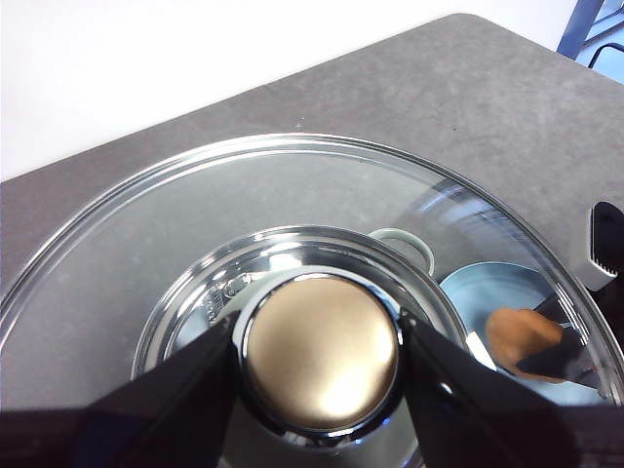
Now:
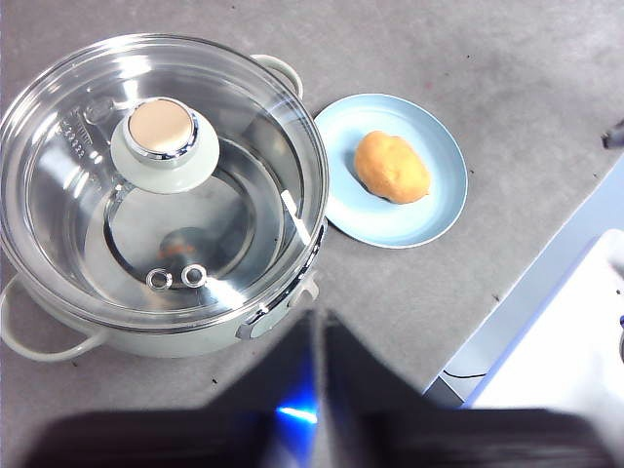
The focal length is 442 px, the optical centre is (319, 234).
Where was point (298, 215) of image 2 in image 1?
hidden
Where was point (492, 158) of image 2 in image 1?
out of view
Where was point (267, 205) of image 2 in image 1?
hidden
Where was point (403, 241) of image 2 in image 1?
hidden
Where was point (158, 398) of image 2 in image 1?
out of view
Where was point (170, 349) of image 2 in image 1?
out of view
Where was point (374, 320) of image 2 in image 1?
out of view
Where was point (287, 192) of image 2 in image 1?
hidden
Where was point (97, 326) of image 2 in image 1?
out of view
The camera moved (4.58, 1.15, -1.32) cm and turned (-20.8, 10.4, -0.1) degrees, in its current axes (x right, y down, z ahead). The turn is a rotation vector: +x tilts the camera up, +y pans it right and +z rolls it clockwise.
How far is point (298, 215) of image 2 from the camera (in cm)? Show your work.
Same point in image 1: hidden, so can't triangulate
Estimated depth: about 36.7 cm
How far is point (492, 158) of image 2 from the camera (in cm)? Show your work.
Same point in image 1: out of view, so can't triangulate
Estimated depth: about 57.6 cm
